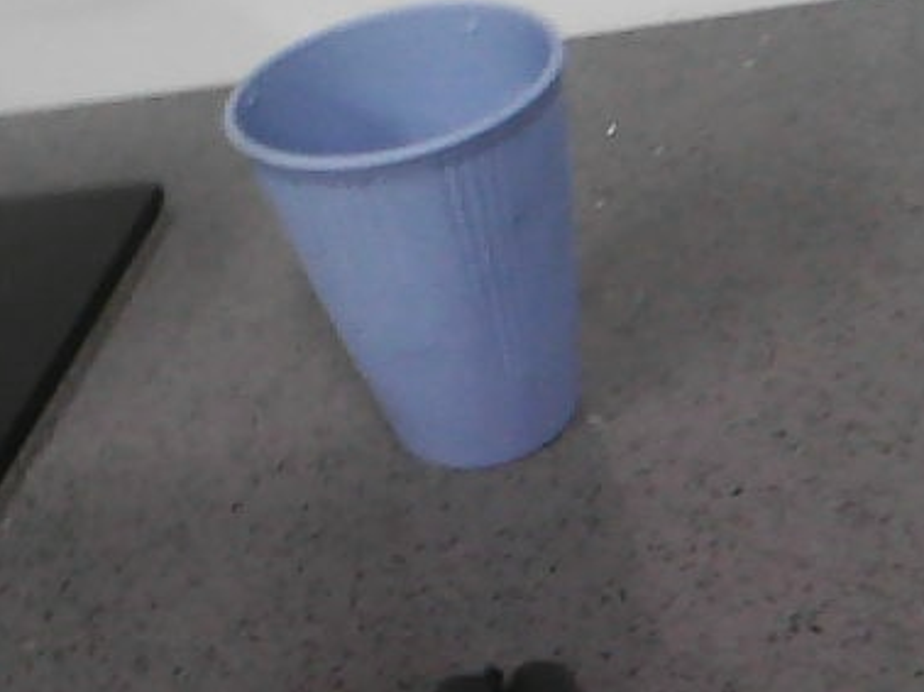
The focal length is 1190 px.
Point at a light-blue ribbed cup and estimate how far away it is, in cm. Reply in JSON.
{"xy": [426, 228], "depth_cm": 27.3}
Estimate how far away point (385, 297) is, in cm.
28.9
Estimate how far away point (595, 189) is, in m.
0.436
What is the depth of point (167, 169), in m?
0.509
